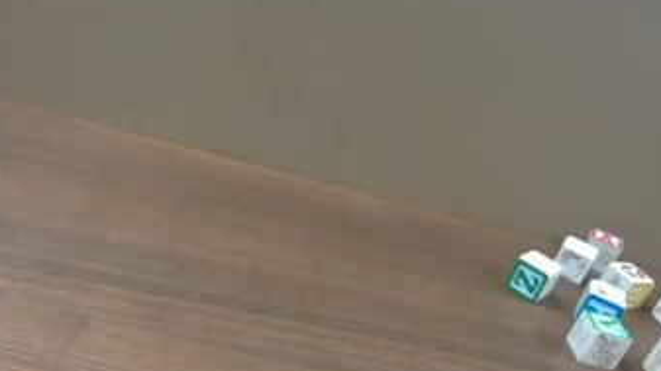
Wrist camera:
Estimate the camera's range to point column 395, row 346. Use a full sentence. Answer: Point column 395, row 346 appears at a camera distance of 0.425 metres.
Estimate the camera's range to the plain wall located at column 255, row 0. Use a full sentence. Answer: The plain wall located at column 255, row 0 appears at a camera distance of 0.569 metres.
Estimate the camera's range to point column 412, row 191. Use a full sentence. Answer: Point column 412, row 191 appears at a camera distance of 0.646 metres.
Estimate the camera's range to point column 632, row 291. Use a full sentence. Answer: Point column 632, row 291 appears at a camera distance of 0.567 metres.
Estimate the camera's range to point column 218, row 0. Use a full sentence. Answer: Point column 218, row 0 appears at a camera distance of 0.568 metres.
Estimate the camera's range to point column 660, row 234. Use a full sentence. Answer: Point column 660, row 234 appears at a camera distance of 0.671 metres.
